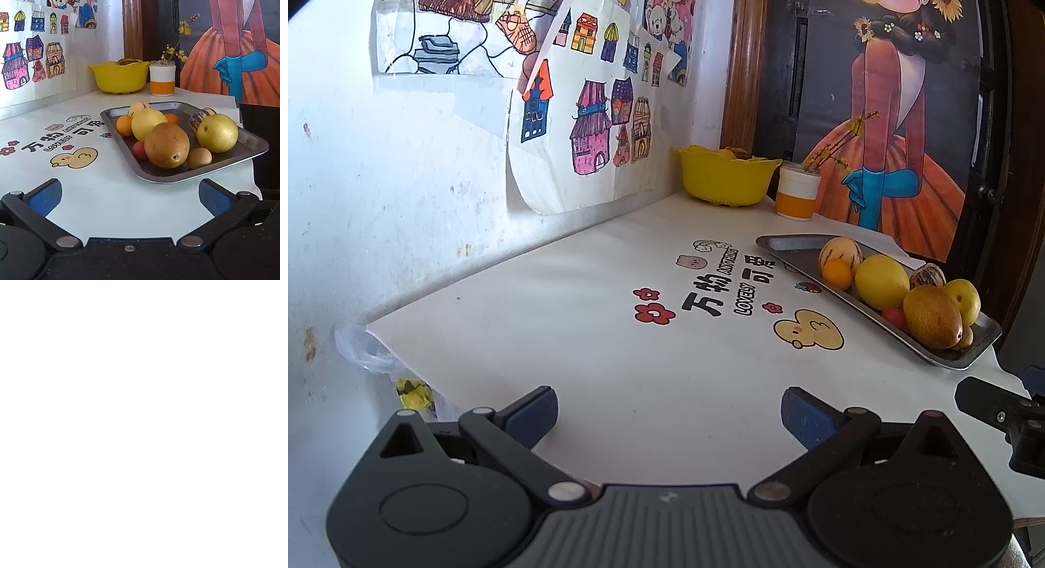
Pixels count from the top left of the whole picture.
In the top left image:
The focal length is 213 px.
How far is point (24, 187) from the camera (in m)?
0.215
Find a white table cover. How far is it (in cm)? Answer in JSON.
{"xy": [99, 206], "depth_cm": 19.1}
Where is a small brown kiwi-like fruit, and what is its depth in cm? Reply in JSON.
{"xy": [199, 158], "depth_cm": 23.0}
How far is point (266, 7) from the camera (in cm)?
69.2
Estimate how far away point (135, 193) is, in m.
0.211
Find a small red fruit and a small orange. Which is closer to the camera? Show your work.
Small red fruit: at (138, 150), depth ≈ 26.9 cm
Small orange: at (124, 125), depth ≈ 34.1 cm
Compare the depths: 26.9 < 34.1
Closer to the camera: small red fruit
